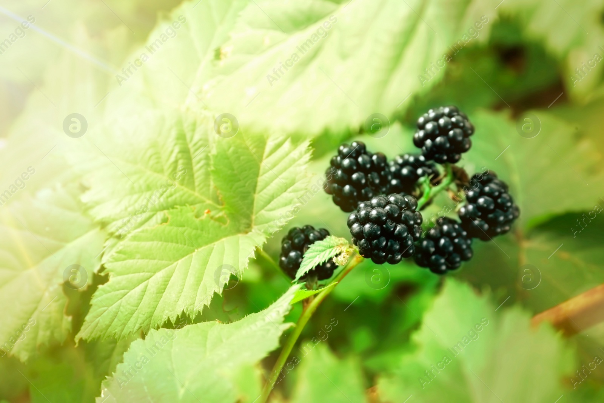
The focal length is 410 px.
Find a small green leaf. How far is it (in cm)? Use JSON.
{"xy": [324, 253], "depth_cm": 10.9}
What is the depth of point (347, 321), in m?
0.143
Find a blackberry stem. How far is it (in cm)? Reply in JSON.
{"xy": [435, 188], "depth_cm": 12.7}
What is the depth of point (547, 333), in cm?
12.9
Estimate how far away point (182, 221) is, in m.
0.129
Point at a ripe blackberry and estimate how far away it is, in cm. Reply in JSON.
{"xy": [386, 227], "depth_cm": 10.6}
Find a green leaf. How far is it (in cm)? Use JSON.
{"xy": [186, 218], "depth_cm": 13.0}
